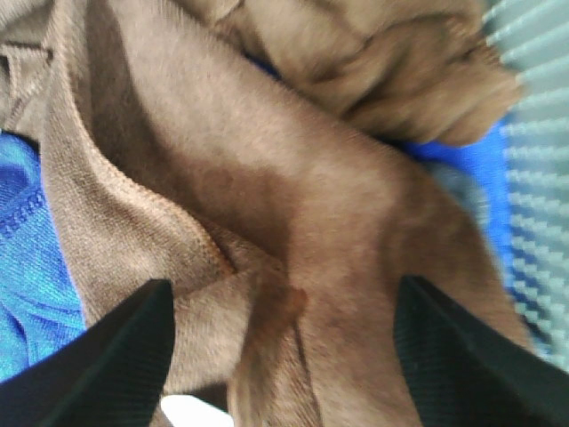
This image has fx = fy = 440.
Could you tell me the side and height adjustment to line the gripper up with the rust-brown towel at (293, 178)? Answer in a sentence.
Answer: Translate 5 mm to the right and 17 mm up.
